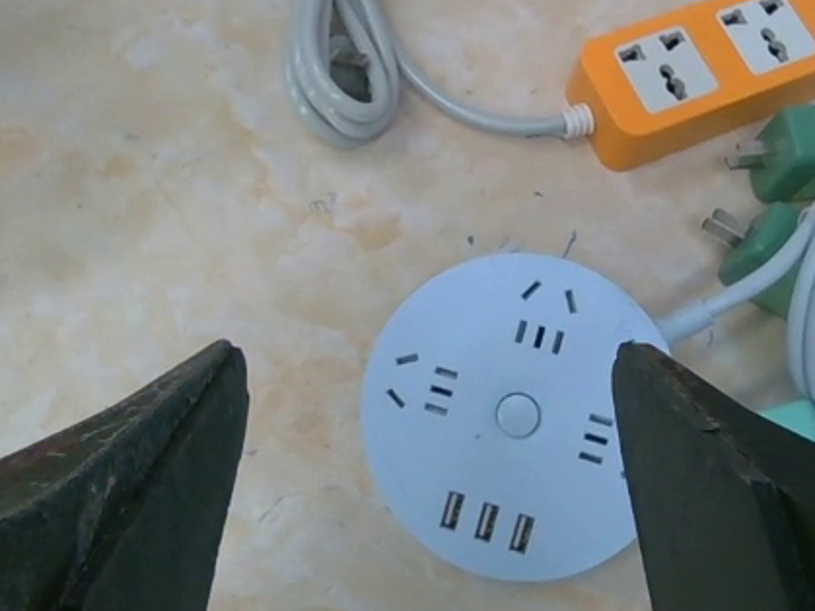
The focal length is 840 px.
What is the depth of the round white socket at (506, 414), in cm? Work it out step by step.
Physical size: about 10.6 cm
Edges: (479, 573), (534, 255)
Size in the image = sqrt((534 - 479)^2 + (573 - 255)^2) = 323 px
Distance = focal length * physical size / size in the image = 840 * 10.6 / 323 = 27.6 cm
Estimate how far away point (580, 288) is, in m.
0.278
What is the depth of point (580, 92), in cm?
35.3
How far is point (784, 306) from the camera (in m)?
0.318
